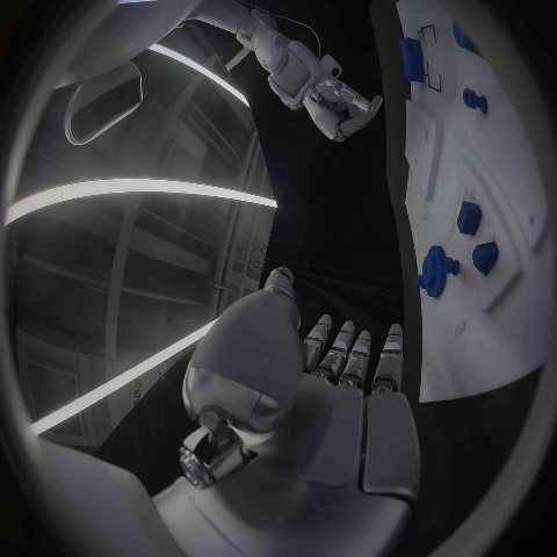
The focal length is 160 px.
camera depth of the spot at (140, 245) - 1.48 meters
